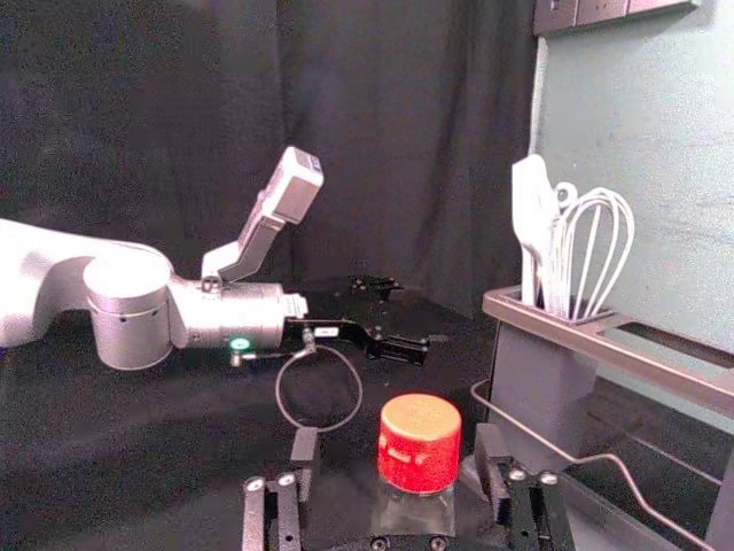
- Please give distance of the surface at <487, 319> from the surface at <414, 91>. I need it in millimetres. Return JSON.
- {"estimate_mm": 486}
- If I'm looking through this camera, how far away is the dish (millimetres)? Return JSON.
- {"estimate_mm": null}
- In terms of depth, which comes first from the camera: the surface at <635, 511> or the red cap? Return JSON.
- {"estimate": "red cap"}
